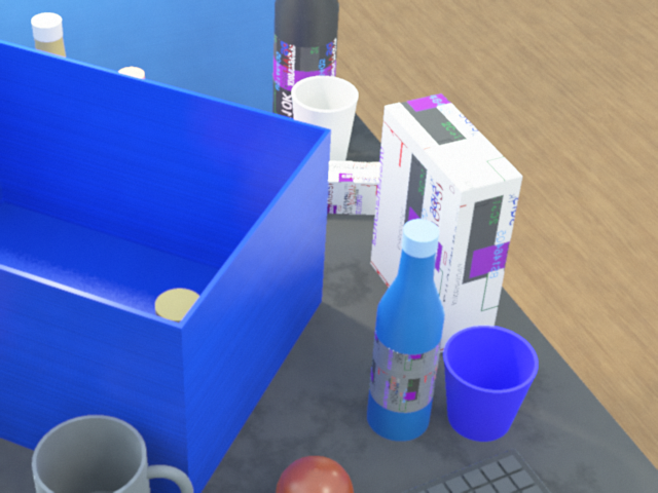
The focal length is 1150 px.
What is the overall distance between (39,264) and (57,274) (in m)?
0.027

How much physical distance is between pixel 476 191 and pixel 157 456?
0.369m

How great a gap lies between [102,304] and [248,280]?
14.3cm

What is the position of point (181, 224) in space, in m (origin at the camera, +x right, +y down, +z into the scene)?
(-0.158, -0.024, 1.237)

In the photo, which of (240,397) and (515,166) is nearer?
(240,397)

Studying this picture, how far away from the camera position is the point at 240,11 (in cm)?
163.2

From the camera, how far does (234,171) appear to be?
1.162 metres

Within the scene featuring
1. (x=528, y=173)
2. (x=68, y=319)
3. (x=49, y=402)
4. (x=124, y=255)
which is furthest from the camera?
(x=528, y=173)

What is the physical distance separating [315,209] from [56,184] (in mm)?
335

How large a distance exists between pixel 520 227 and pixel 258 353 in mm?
1438

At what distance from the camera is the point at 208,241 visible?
4.058 feet

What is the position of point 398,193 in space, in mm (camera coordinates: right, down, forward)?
(70, -54, 1168)

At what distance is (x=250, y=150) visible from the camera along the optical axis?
113.8 cm

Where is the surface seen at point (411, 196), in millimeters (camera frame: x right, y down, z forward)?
(82, -49, 1141)

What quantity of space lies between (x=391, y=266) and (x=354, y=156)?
0.250 meters

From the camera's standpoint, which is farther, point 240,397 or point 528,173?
point 528,173

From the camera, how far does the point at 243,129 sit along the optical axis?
3.693ft

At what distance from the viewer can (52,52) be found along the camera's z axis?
1.210 meters

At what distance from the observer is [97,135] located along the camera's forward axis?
1.207 metres

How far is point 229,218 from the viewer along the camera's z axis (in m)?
1.204

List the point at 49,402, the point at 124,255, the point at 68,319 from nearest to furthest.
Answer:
the point at 68,319 < the point at 49,402 < the point at 124,255

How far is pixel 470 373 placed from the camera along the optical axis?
3.659 feet

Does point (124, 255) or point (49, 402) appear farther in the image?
point (124, 255)
